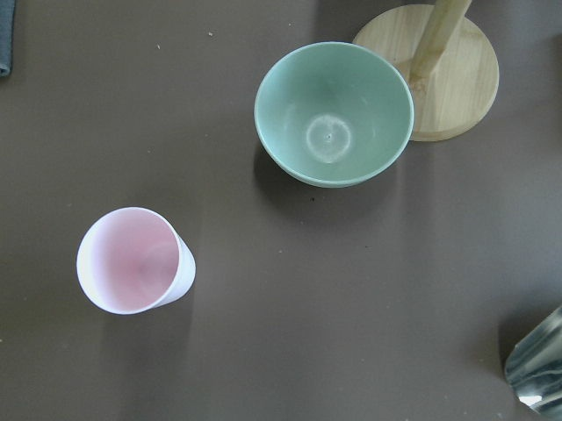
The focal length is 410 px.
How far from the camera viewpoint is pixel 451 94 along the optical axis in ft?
1.297

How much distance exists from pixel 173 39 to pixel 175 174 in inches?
6.12

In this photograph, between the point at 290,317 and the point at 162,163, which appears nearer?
the point at 290,317

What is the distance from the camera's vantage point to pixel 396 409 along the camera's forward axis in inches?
13.23

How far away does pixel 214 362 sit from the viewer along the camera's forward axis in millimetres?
352

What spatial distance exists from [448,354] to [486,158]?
18.7 centimetres

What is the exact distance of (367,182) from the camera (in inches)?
15.26

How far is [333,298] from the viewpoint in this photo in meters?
0.361

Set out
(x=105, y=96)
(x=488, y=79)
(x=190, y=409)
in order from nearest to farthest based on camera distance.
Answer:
(x=190, y=409) → (x=488, y=79) → (x=105, y=96)

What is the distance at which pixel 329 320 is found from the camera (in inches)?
14.04

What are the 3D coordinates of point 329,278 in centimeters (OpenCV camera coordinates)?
(4.3, 6.3, 36.6)

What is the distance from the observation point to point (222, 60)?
42.9cm

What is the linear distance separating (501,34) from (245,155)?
296mm

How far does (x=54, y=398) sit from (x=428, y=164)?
0.398 meters

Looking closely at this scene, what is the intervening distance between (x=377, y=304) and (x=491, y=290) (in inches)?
3.98

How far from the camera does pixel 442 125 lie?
15.26 inches

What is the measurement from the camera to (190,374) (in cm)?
35.0

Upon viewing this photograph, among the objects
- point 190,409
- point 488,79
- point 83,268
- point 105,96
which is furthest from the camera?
point 105,96

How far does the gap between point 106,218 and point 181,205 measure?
93 millimetres

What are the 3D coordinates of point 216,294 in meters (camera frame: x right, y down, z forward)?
(-0.059, 0.077, 0.367)

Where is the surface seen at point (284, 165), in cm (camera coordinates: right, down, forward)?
(0.2, -3.6, 33.4)

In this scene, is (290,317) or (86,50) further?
(86,50)
